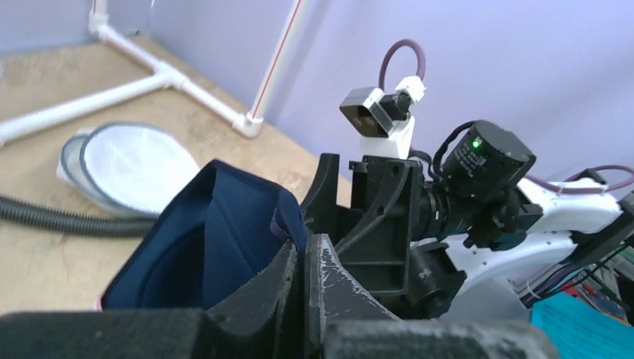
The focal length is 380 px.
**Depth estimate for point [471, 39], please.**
0.631m

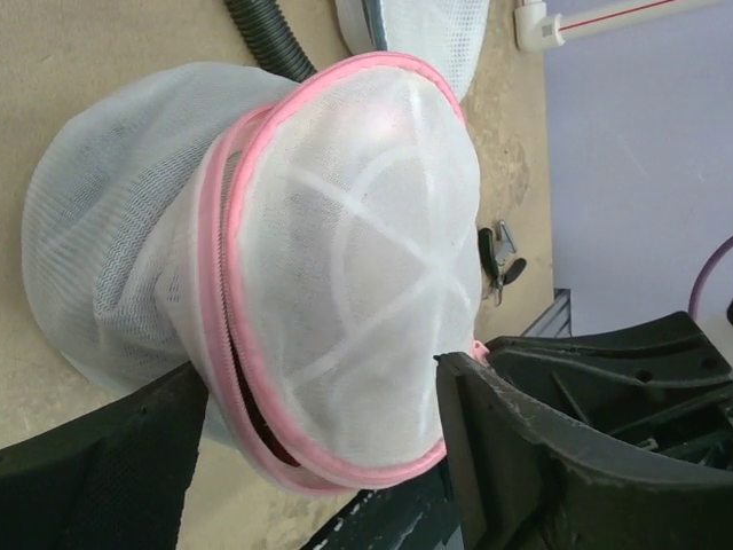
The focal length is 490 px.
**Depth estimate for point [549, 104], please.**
0.679m

